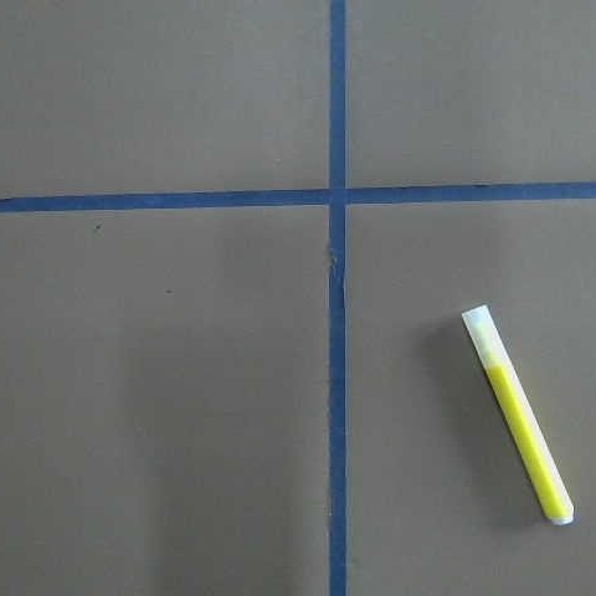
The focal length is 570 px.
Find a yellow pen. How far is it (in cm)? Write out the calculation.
Location: (518, 416)
Edges: (472, 310), (565, 524)
Size in the image = √((565 − 472)² + (524 − 310)²) = 233 px
True size ≈ 13.4 cm
Distance = focal length × true size / size in the image = 570 × 13.4 / 233 = 32.8 cm
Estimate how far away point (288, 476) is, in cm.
35.7
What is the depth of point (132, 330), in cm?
37.3
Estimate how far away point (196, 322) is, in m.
0.369
